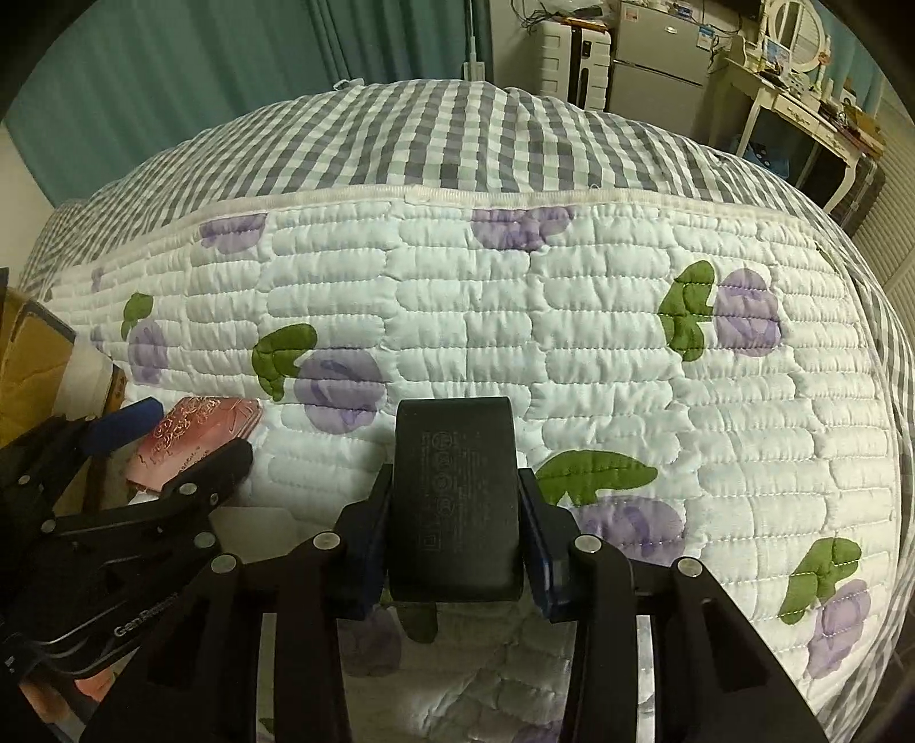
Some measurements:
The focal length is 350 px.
Query: Measure the width of the black power adapter at [455, 503] from the image. I need it in inches.
Result: Approximately 1.5 inches
Query: Which of the two, the black power adapter at [455, 503] or the pink box at [195, 435], is further from the camera?
Result: The pink box
